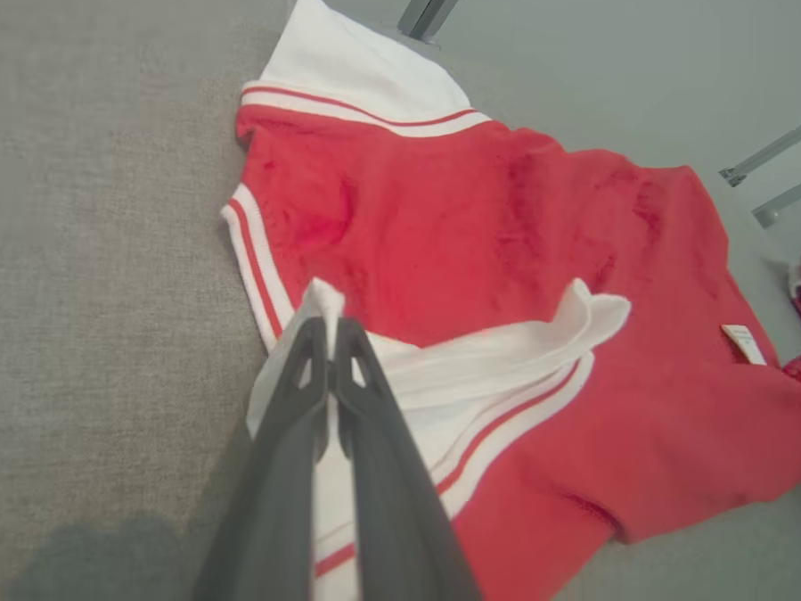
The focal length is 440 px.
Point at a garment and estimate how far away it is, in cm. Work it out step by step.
Pixel: (471, 234)
Endpoints: (276, 47), (711, 515)
Apparent size = sqrt((711 - 276)^2 + (515 - 47)^2) = 639 px
Actual size ≈ 32.5 cm
Distance from the camera = focal length * actual size / apparent size = 440 * 32.5 / 639 = 22.4 cm
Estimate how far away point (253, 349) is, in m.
0.16
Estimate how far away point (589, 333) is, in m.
0.17
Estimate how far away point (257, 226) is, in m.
0.17
